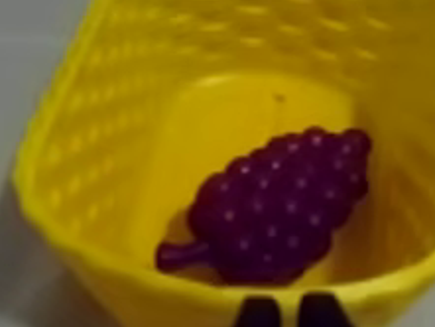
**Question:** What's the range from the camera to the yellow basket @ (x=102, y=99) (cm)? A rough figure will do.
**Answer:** 39

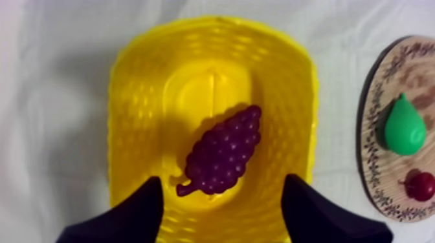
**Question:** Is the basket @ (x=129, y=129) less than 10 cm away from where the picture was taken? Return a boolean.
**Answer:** false

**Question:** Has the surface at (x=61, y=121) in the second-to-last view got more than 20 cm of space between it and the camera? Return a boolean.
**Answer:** true

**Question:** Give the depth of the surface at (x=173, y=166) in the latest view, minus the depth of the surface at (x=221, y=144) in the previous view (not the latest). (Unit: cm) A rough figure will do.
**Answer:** -13

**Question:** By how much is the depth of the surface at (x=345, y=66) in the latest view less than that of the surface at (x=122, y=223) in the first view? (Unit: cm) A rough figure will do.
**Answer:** 10

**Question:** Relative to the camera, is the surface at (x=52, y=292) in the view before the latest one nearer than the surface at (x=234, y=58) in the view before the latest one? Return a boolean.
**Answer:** true

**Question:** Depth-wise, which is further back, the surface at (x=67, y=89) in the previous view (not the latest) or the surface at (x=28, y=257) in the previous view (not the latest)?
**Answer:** surface at (x=28, y=257) in the previous view (not the latest)

